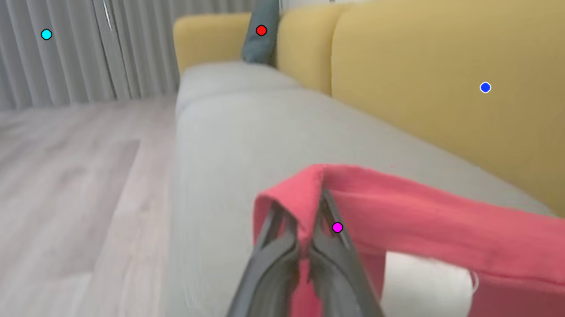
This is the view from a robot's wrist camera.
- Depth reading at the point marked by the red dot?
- Around 2155mm.
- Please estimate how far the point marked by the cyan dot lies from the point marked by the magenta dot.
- Around 3746mm.
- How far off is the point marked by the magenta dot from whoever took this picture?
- Around 85mm.
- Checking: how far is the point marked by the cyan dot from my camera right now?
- Around 3017mm.
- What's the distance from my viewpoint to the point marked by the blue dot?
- Around 638mm.
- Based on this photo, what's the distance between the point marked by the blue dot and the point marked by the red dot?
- Around 1736mm.
